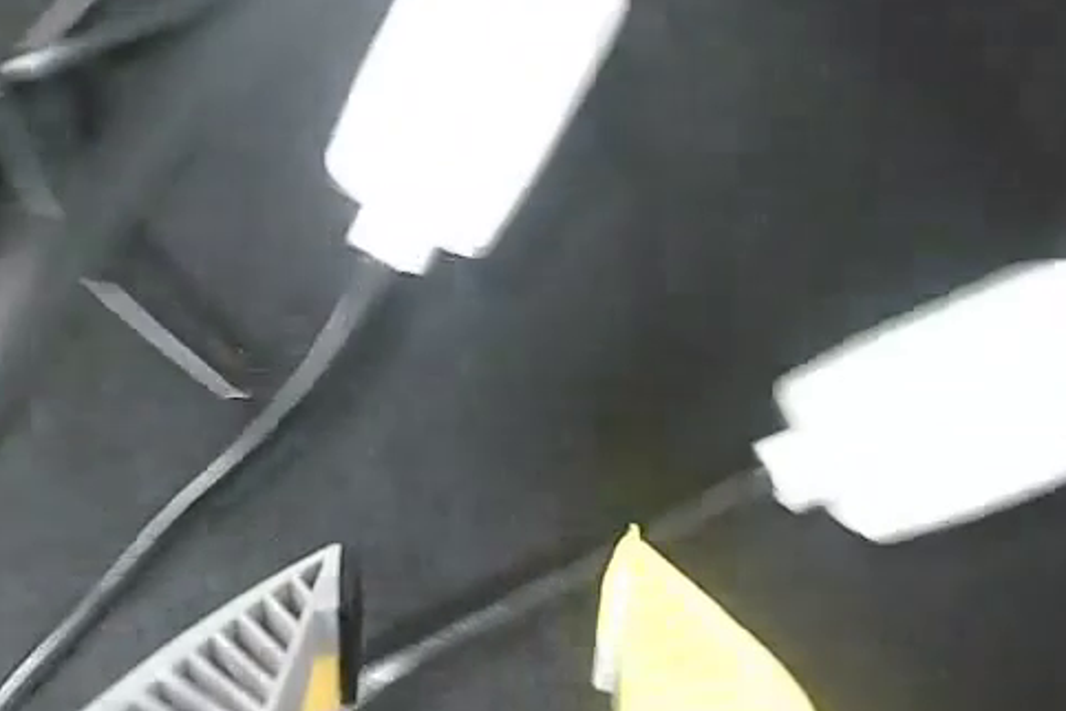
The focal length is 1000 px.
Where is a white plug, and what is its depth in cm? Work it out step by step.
Pixel: (976, 402)
Edge pixels: (911, 314), (990, 511)
Size in the image = sqrt((990 - 911)**2 + (511 - 314)**2) = 212 px
Actual size ~ 3.3 cm
Depth = focal length * actual size / size in the image = 1000 * 3.3 / 212 = 15.6 cm
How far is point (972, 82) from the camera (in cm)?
17.8
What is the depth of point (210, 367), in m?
0.18
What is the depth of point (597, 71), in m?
0.18
